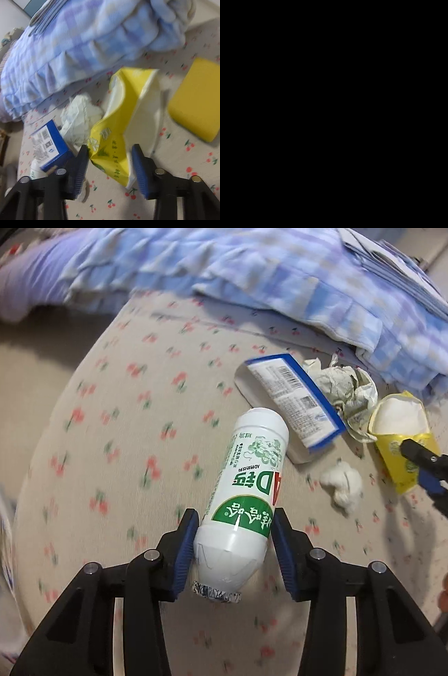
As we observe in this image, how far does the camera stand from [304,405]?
0.157 metres

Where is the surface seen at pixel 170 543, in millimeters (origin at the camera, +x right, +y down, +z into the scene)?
(-22, 36, 77)

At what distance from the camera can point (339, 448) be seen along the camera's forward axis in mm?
183

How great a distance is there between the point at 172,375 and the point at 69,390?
93 millimetres

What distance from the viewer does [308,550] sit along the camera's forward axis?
2.73 inches

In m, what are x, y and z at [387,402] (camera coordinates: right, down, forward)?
(0.199, -0.063, 0.200)

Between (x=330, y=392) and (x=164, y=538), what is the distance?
19.3cm

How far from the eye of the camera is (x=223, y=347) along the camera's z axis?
0.644 ft

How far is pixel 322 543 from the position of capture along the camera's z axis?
0.141 meters

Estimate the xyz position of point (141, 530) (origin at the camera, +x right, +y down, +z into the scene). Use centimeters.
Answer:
(-5.1, 4.7, 11.7)

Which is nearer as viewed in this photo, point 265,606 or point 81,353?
point 265,606

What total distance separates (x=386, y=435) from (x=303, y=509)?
0.412 ft

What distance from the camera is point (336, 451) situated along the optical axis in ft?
0.593

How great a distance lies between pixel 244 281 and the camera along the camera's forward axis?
16.8cm

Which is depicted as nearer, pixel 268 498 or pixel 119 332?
pixel 268 498

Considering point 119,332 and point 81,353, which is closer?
point 119,332

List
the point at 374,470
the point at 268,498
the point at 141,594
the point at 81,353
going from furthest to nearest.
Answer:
the point at 81,353
the point at 374,470
the point at 268,498
the point at 141,594

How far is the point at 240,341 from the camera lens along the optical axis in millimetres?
208

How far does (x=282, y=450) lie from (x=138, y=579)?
9.2cm

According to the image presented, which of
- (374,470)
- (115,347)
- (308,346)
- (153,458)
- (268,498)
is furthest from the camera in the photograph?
(308,346)

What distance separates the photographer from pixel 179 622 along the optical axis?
98 millimetres

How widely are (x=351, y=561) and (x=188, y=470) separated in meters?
0.155
